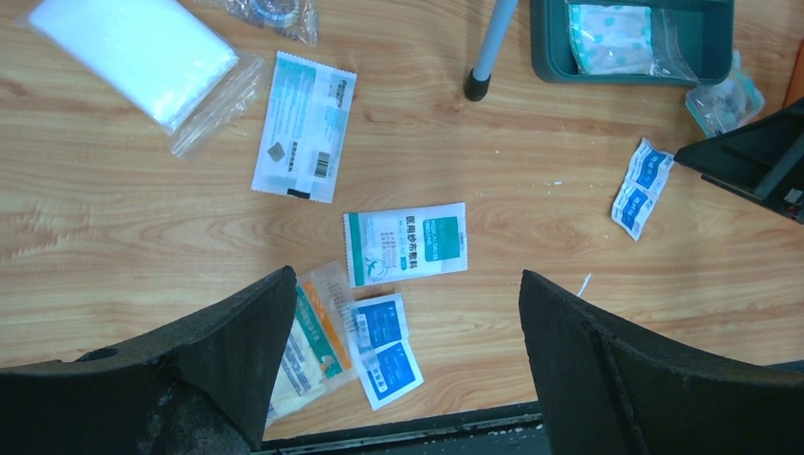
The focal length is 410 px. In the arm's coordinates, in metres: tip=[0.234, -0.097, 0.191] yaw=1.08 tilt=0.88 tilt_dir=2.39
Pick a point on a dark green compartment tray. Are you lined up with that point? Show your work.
Dark green compartment tray: at (696, 35)
Going straight down, the gripper lands at: (337, 241)
Offset right in the picture: about 0.359 m
Offset up in the picture: about 0.207 m
Picture right, in the arm's axes = (cos(yaw), sin(yaw)) = (cos(1.08), sin(1.08)) = (0.471, 0.882)
Picture up, in the arm's axes = (-sin(yaw), cos(yaw)) = (-0.882, 0.471)
Move = offset right * picture right + offset up * picture up = 0.359 * (0.471, 0.882) + 0.207 * (-0.882, 0.471) = (-0.013, 0.414) m
Goal = tip + move = (0.234, -0.097) + (-0.013, 0.414) = (0.221, 0.317) m
Length of the move = sqrt((-0.013)^2 + 0.414^2) = 0.414 m
Lined up (within 0.02 m)? 0.414 >= 0.02, so no
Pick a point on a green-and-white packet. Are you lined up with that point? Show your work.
Green-and-white packet: at (406, 242)
Going straight down, the gripper lands at: (337, 241)
Offset right in the picture: about 0.056 m
Offset up in the picture: about -0.002 m
Picture right, in the arm's axes = (cos(yaw), sin(yaw)) = (cos(1.08), sin(1.08)) = (0.471, 0.882)
Picture up, in the arm's axes = (-sin(yaw), cos(yaw)) = (-0.882, 0.471)
Move = offset right * picture right + offset up * picture up = 0.056 * (0.471, 0.882) + (-0.002) * (-0.882, 0.471) = (0.028, 0.048) m
Goal = tip + move = (0.234, -0.097) + (0.028, 0.048) = (0.262, -0.049) m
Length of the move = sqrt(0.028^2 + 0.048^2) = 0.056 m
Lined up (within 0.02 m)? 0.056 >= 0.02, so no
